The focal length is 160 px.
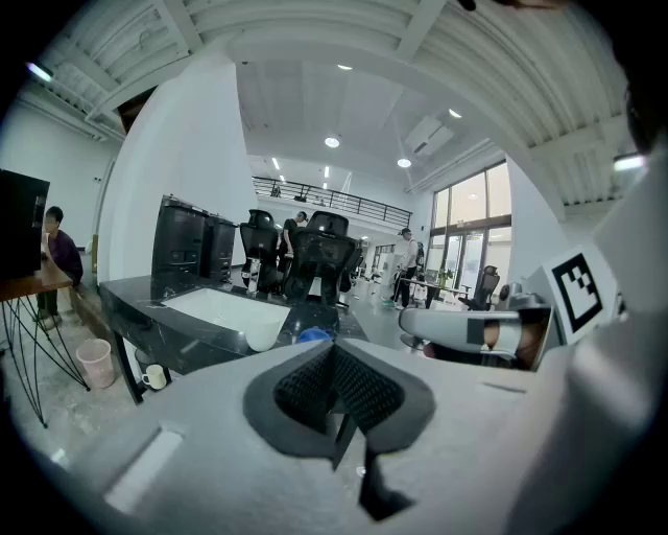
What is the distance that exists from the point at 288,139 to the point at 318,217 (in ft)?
18.05

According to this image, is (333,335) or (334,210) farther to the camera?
(334,210)

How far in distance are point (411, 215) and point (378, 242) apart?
178.9 cm

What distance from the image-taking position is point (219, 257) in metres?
1.79

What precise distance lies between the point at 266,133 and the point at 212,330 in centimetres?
642.6

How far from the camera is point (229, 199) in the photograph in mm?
2570

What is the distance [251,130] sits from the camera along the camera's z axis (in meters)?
4.00

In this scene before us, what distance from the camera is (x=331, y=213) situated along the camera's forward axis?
44.65 inches

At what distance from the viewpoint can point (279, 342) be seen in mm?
379

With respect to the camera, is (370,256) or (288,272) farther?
(370,256)

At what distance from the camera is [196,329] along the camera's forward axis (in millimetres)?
306

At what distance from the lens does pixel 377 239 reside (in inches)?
243.07

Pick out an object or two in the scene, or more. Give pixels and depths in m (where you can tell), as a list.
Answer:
- cloth [311,335]: 0.393 m
- mug [263,335]: 0.308 m
- small white cup [154,377]

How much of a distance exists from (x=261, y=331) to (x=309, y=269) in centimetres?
97.9

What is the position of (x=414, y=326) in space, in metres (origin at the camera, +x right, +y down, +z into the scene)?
(0.071, 0.054, 0.125)

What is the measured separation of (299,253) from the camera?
48.09 inches

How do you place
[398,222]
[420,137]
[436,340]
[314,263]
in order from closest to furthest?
1. [436,340]
2. [314,263]
3. [420,137]
4. [398,222]

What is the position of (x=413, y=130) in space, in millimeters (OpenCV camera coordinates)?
(2414, -4084, 3579)
